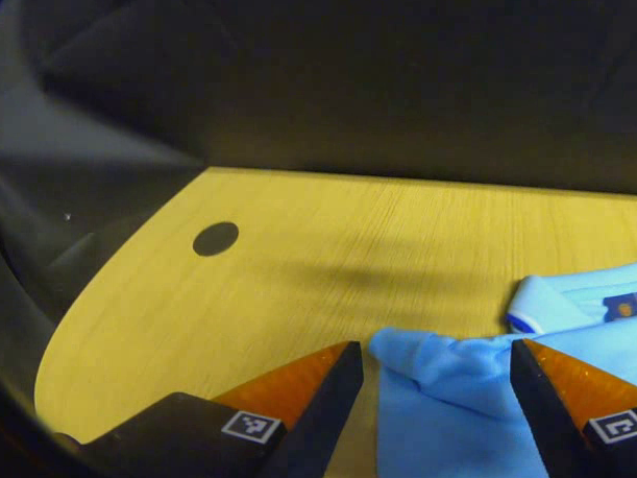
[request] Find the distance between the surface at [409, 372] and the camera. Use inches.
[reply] Approximately 7.2 in.
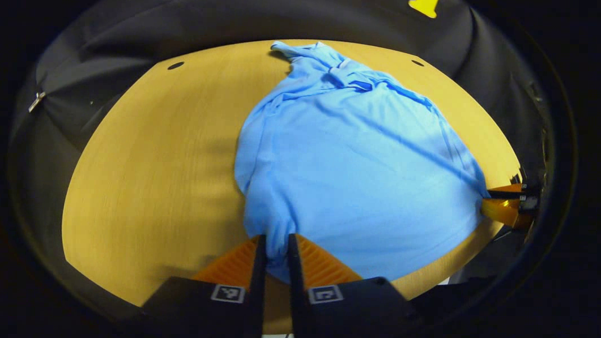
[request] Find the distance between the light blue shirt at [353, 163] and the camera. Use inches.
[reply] Approximately 7.2 in.
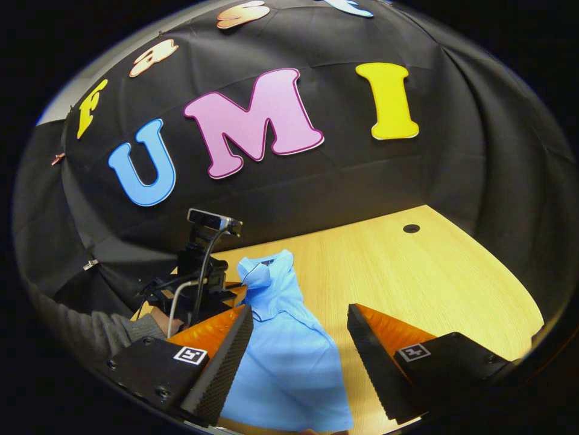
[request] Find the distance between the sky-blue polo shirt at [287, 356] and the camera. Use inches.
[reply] Approximately 9.7 in.
